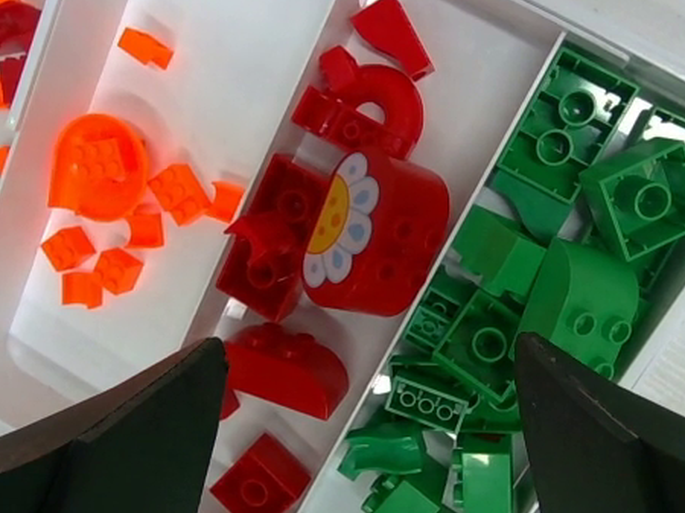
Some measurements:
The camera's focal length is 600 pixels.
If the image is given a quarter turn counterclockwise, would the small orange lego at x=178, y=191 end up below or above the small orange brick at x=70, y=247?
Above.
Supposing the image were spun a quarter turn twice, would the small orange brick at x=70, y=247 lie to the left or right of the small orange lego at x=178, y=191?
Right.
